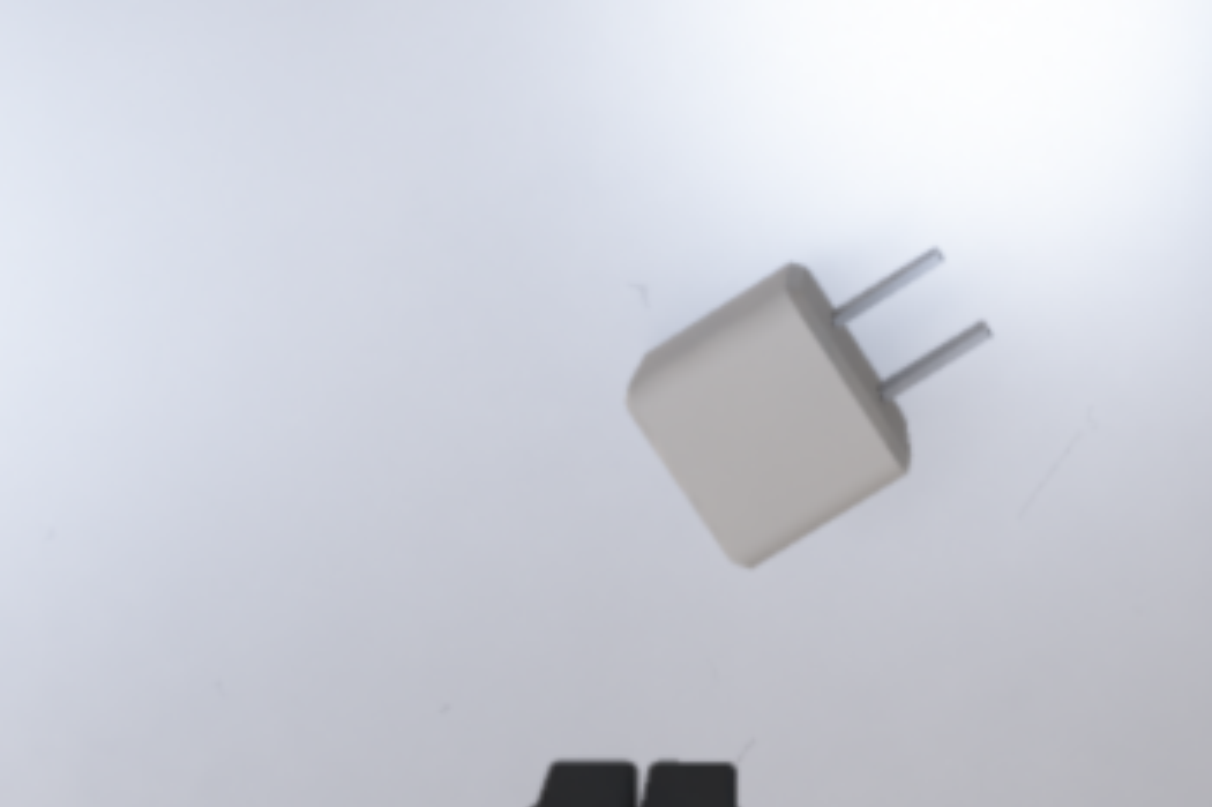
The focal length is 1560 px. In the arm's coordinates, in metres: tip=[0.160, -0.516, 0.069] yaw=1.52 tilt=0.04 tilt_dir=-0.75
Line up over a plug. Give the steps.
Plug: at (780, 410)
Where the gripper would land: (714, 506)
Offset right in the picture ≈ 0.008 m
Offset up in the picture ≈ 0.013 m
Picture right, in the arm's axes = (cos(yaw), sin(yaw)) = (cos(1.52), sin(1.52)) = (0.051, 0.999)
Picture up, in the arm's axes = (-sin(yaw), cos(yaw)) = (-0.999, 0.051)
Move = offset right * picture right + offset up * picture up = 0.008 * (0.051, 0.999) + 0.013 * (-0.999, 0.051) = (-0.013, 0.009) m
Goal = tip + move = (0.160, -0.516) + (-0.013, 0.009) = (0.147, -0.507) m
Length of the move = sqrt((-0.013)^2 + 0.009^2) = 0.016 m
Lined up before moving (within 0.02 m)? 0.016 < 0.02, so yes
